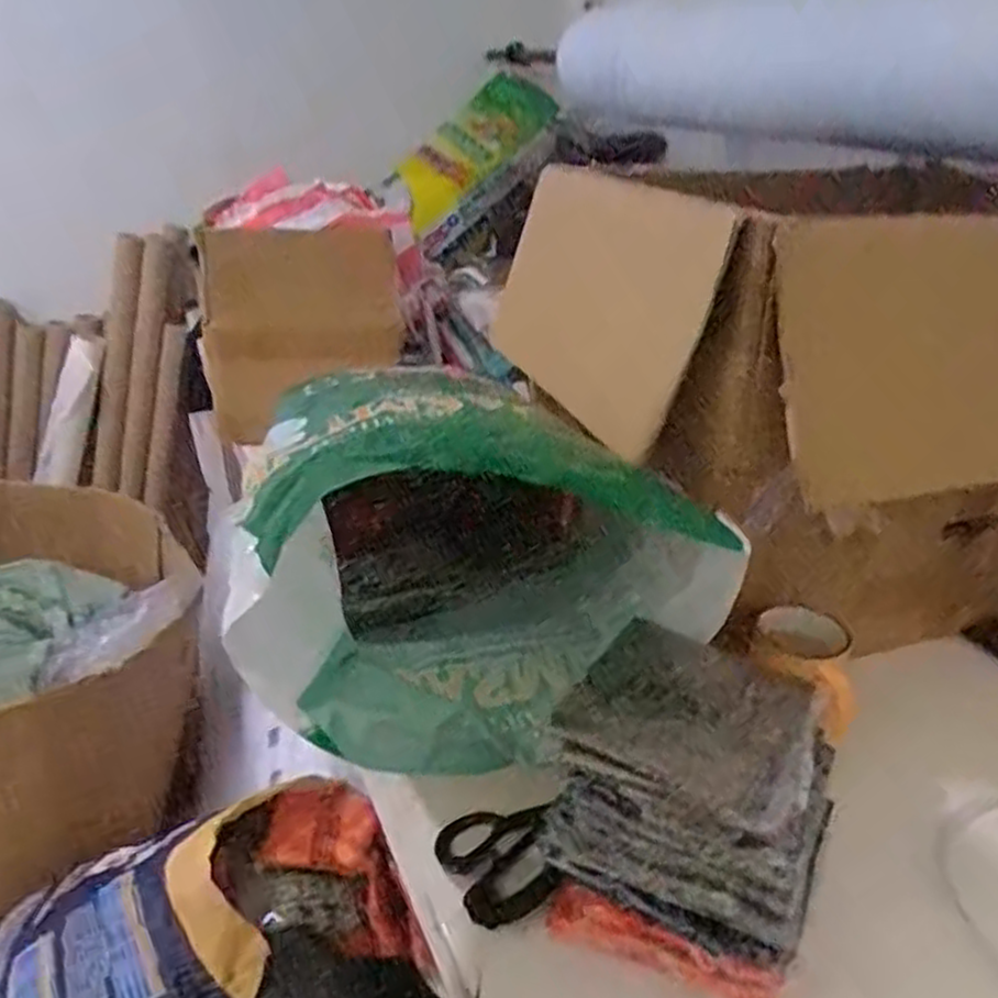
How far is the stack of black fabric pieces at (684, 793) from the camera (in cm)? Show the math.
Opposite edges: (552, 721), (829, 820)
Physical size ≈ 17.8 cm
Apparent size = √((829 - 552)² + (820 - 721)²) = 294 px
Focal length ≈ 830 px
Depth = focal length × physical size / apparent size = 830 × 17.8 / 294 = 50.3 cm
